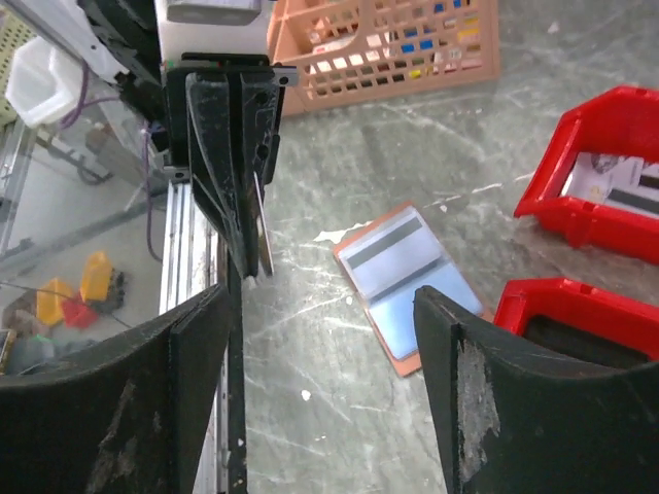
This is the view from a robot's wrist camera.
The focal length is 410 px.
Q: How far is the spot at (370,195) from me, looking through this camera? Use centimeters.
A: 47.8 cm or so.
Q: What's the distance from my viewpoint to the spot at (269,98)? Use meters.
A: About 0.231 m from the camera.
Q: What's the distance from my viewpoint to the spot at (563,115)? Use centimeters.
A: The spot at (563,115) sits about 38.8 cm away.
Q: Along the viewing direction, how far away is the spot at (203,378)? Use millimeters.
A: About 103 mm.
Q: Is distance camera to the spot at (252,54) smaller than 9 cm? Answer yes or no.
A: no
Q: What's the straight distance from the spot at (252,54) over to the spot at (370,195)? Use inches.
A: 10.6 in or so.
